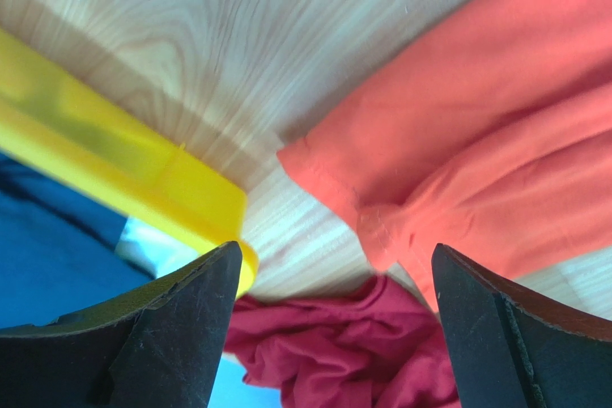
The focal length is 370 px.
- Is the orange cloth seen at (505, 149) at a distance of less than 8.6 inches from the tips of the gripper fingers? True or false?
- true
